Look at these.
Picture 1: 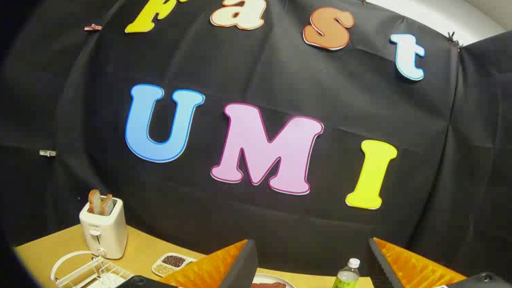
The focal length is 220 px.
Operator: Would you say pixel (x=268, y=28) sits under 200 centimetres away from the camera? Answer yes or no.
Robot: yes
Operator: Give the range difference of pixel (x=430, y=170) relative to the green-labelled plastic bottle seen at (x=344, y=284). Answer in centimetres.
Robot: 29.4 centimetres
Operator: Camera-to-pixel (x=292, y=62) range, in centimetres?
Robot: 76.4 centimetres
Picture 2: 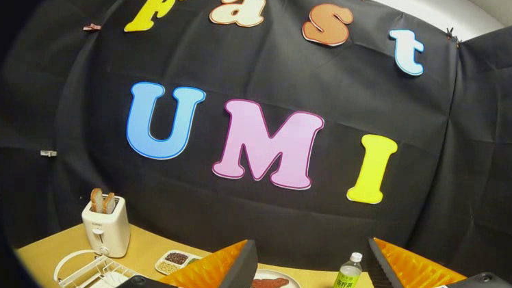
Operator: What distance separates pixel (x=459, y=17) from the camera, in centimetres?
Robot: 69.0 centimetres
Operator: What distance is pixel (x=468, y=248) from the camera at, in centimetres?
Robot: 46.1 centimetres
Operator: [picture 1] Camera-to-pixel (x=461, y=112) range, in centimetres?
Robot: 66.8 centimetres
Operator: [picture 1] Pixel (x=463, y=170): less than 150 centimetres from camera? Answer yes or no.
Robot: yes
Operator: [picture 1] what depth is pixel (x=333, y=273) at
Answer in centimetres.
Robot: 71.8 centimetres
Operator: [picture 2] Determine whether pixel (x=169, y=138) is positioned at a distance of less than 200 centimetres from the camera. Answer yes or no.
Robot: yes
